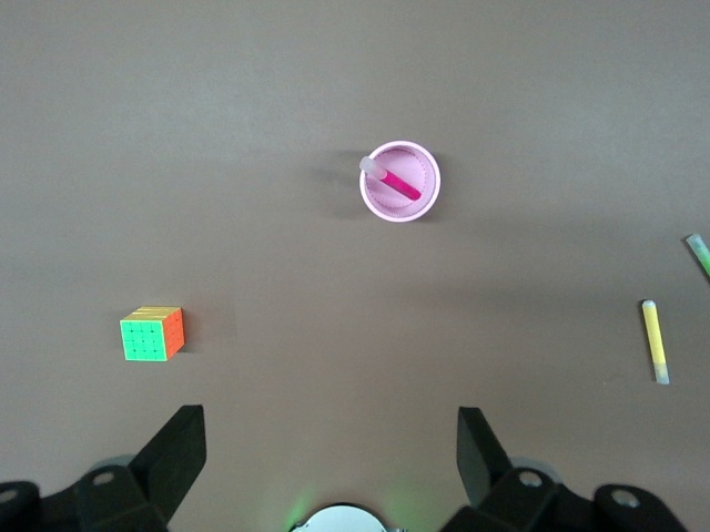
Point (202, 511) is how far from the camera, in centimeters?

71.8

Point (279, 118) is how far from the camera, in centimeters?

56.0

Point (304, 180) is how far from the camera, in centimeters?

57.8

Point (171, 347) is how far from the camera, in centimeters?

59.8

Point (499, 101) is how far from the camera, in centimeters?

54.4

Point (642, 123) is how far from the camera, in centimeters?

54.4

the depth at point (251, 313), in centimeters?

62.7

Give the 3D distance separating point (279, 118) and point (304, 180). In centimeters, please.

8.6

